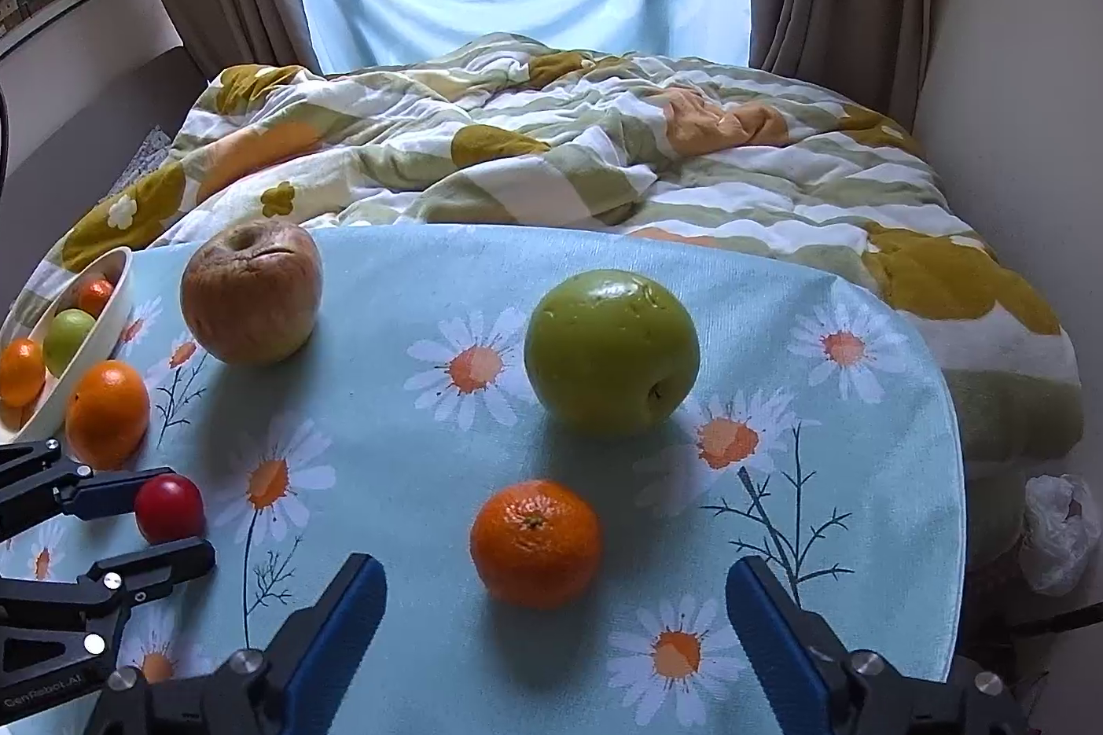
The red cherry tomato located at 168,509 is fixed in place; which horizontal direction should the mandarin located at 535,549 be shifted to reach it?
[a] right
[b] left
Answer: [b] left
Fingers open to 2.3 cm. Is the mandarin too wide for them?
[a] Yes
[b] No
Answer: [a] Yes
